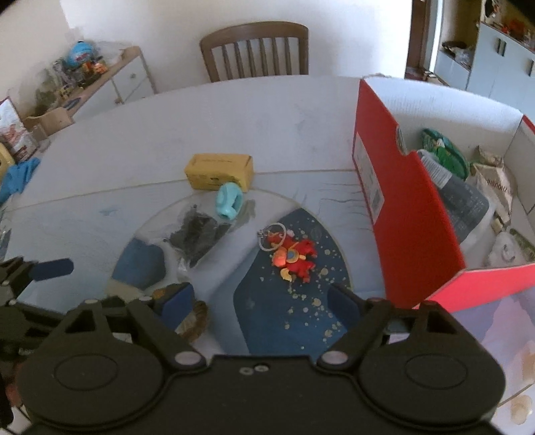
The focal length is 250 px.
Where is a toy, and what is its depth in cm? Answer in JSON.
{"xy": [290, 256], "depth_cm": 21.4}
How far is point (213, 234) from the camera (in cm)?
22.9
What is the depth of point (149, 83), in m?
1.014
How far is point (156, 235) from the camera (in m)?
0.264
